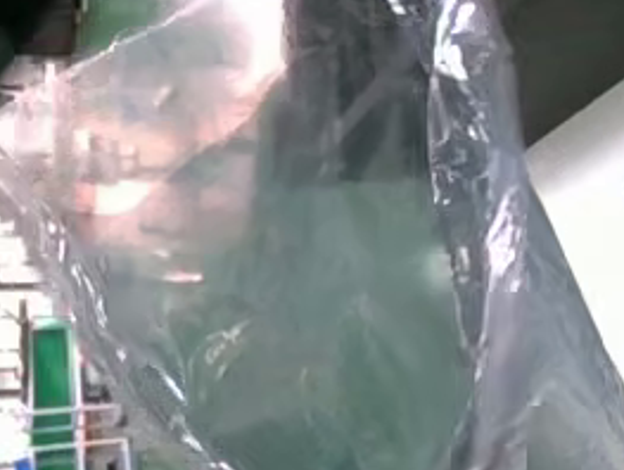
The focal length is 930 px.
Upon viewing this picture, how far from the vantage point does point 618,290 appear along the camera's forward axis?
22.38 inches

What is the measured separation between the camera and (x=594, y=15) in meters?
0.483

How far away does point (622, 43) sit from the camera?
0.519m

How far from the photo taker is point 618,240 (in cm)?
56.9

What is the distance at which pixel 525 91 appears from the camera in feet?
1.855

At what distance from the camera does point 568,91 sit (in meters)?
0.576

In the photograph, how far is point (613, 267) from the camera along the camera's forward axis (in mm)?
574

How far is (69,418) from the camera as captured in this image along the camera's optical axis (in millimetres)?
6049

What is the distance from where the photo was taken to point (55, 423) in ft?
19.808

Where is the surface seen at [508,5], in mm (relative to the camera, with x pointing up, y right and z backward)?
(112, 97, -455)
